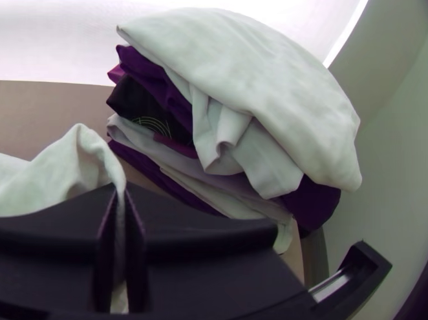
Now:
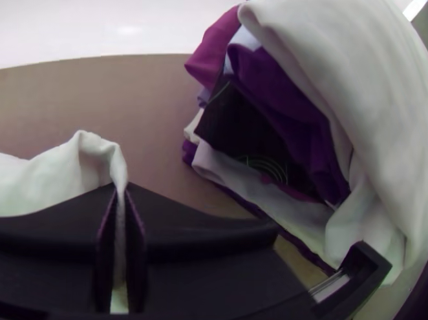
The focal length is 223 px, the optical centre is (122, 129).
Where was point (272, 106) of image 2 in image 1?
[139, 73]
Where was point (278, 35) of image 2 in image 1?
[126, 32]
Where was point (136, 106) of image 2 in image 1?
[82, 112]
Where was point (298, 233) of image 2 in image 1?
[200, 192]
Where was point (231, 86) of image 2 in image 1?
[125, 74]
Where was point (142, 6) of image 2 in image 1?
[97, 55]
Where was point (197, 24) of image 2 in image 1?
hidden
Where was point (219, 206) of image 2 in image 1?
[135, 180]
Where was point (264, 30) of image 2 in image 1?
[123, 32]
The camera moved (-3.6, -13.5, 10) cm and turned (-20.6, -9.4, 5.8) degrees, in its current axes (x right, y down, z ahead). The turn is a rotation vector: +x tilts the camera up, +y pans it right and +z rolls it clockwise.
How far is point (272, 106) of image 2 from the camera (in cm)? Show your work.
Match in image 1: (139, 73)
Lens distortion: too large to triangulate
Depth by eye ≈ 10.0 cm
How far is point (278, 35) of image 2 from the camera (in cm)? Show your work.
Match in image 1: (126, 32)
Lens distortion: too large to triangulate
Depth by eye ≈ 6.1 cm
